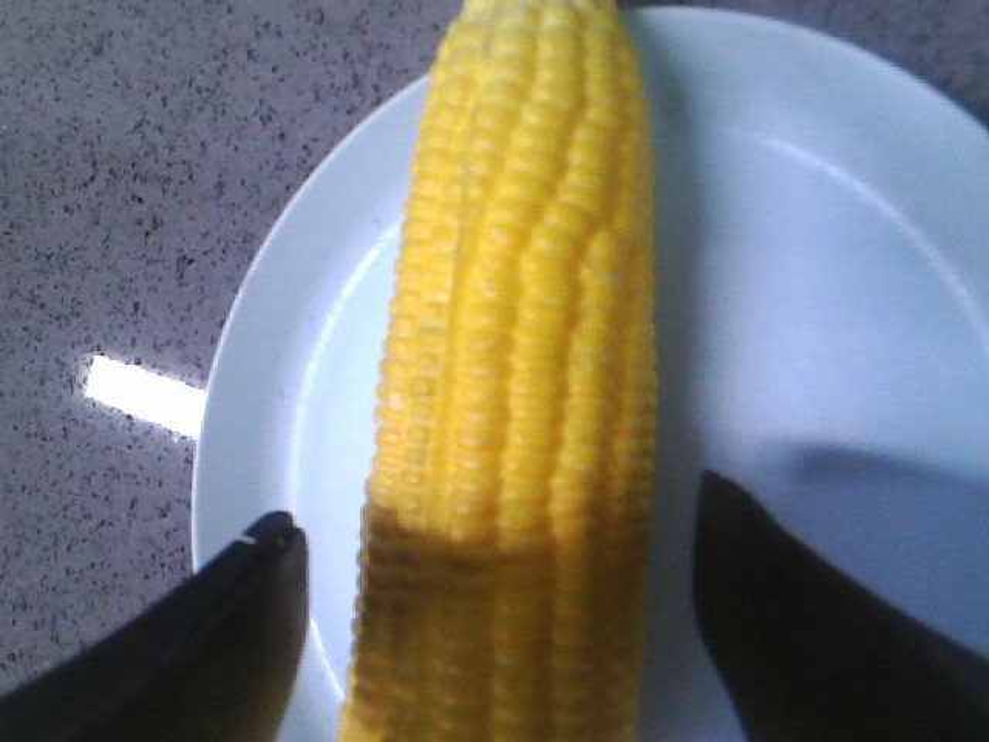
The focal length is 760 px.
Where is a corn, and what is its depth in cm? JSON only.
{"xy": [506, 534], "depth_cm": 11.2}
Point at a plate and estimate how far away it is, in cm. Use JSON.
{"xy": [822, 189], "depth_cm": 13.6}
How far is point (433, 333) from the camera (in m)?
0.121
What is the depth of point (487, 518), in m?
0.113
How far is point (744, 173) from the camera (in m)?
0.145
